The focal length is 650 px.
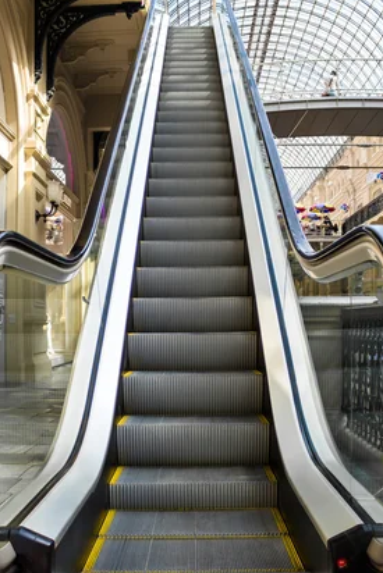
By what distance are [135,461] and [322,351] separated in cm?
103

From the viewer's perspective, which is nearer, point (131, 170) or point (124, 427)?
point (124, 427)

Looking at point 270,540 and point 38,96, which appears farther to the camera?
point 38,96

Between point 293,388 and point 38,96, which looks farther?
point 38,96

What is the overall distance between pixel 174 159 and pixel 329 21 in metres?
35.5

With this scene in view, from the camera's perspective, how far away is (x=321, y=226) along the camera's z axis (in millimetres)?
19846

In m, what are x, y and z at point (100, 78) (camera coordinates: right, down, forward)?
(-1.95, -4.48, 14.01)

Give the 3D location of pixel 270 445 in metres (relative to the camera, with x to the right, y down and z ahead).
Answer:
(0.37, 0.73, 3.02)

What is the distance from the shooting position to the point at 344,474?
235 centimetres

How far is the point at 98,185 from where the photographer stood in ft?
12.0

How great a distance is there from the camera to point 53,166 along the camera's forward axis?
11590 mm

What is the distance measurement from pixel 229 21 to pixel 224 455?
7689mm

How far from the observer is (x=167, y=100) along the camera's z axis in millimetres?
7441

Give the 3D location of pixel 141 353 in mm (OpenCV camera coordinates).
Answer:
(-280, 377, 3657)

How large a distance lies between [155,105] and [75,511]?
5501 mm

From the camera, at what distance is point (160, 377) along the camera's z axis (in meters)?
3.39

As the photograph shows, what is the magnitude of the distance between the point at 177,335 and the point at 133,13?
845cm

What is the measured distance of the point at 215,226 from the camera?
482 centimetres

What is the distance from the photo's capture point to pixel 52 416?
2608 millimetres

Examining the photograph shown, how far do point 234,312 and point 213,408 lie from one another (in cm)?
73

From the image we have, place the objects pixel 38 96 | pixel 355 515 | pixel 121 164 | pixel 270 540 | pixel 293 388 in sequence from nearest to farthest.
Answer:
pixel 355 515, pixel 270 540, pixel 293 388, pixel 121 164, pixel 38 96

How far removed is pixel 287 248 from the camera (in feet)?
11.5

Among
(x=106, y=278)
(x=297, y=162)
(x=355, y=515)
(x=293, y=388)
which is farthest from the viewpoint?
(x=297, y=162)
